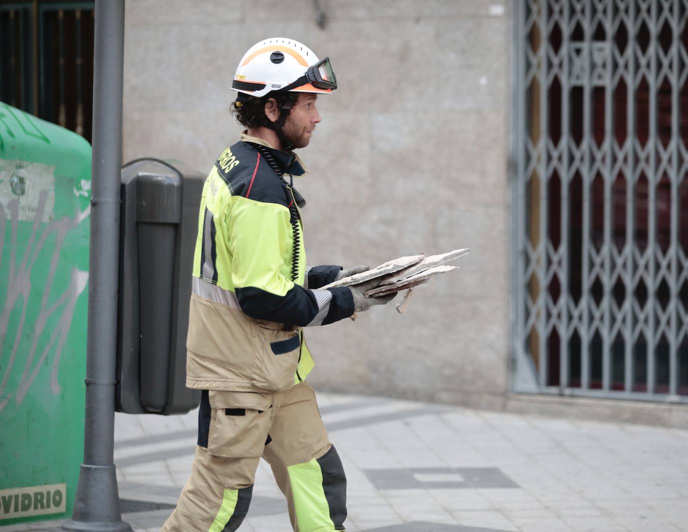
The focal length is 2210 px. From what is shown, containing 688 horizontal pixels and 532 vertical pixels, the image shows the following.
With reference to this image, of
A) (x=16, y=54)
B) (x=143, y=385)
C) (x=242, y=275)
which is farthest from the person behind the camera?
(x=16, y=54)

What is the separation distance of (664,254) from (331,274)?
754 centimetres

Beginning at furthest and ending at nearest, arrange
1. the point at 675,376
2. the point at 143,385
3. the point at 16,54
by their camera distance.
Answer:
the point at 16,54 → the point at 675,376 → the point at 143,385

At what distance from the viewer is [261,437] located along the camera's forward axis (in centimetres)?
692

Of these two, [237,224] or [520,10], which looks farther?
[520,10]

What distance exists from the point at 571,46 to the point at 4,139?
23.1 ft

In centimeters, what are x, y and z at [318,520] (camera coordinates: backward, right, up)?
(-711, -8, -82)

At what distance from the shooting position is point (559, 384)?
1572cm

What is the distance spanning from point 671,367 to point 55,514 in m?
6.28

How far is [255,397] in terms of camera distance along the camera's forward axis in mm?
6832

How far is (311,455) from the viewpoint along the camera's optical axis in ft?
23.6

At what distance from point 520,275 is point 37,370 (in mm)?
6726

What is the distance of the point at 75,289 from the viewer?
31.1 ft

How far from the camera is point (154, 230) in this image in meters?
8.75

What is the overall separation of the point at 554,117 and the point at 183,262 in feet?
22.9

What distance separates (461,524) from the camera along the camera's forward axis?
32.7 ft

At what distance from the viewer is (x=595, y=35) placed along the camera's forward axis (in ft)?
49.4

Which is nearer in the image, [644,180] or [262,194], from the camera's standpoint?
[262,194]

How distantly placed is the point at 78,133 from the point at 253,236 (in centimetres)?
1197

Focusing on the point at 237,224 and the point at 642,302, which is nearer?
the point at 237,224

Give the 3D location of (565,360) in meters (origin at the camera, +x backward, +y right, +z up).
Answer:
(-15.21, 1.53, -0.65)

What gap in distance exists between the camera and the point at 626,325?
1485cm

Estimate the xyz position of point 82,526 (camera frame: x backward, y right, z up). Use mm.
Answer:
(-8617, -1019, -1016)
